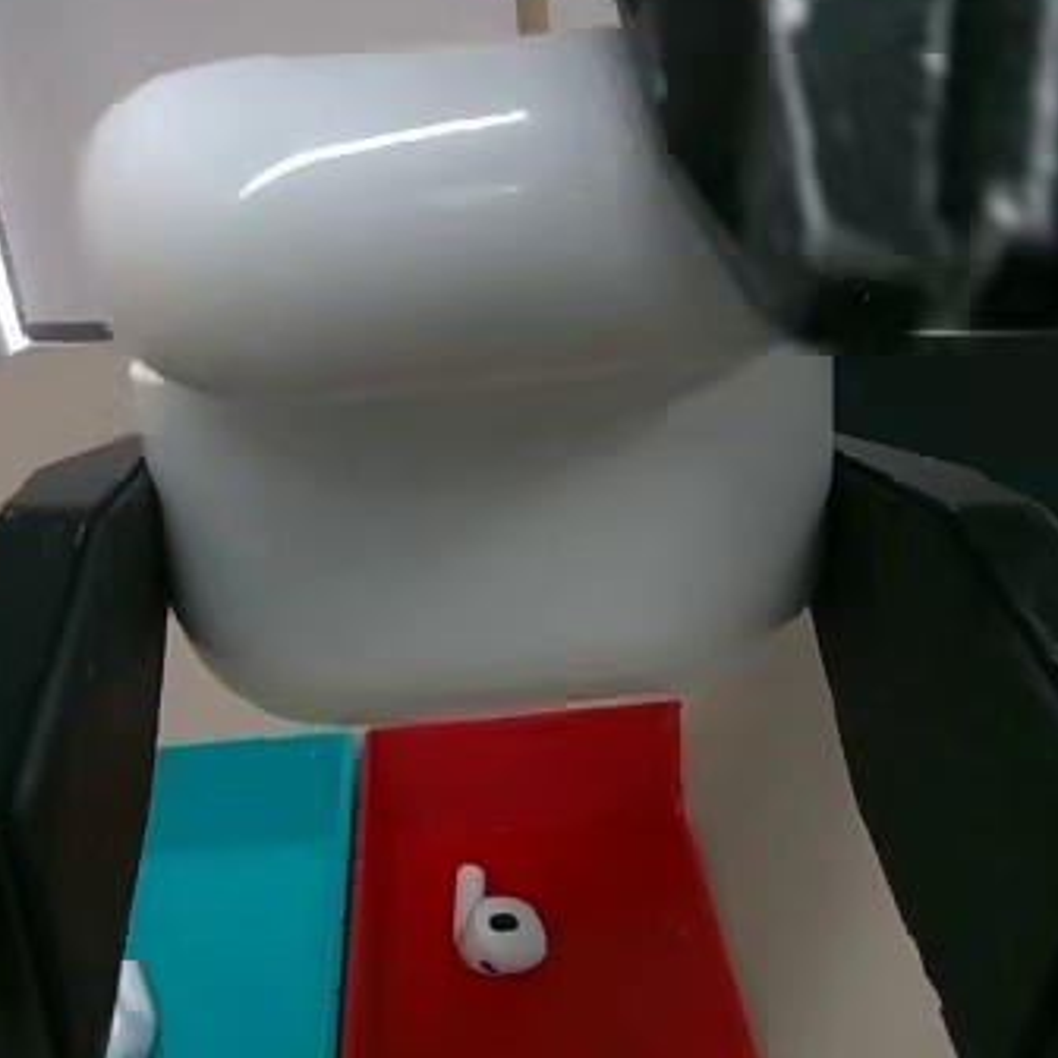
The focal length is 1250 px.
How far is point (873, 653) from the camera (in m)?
0.085
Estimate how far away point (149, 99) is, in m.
0.074
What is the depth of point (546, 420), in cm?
8.1
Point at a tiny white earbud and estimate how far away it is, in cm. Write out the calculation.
Pixel: (502, 939)
Edge pixels: (455, 919), (540, 919)
Span in the image = 540 - 455 = 85 px
Physical span ≈ 1.8 cm
Distance = focal length × physical span / span in the image = 1250 × 1.8 / 85 = 26.5 cm
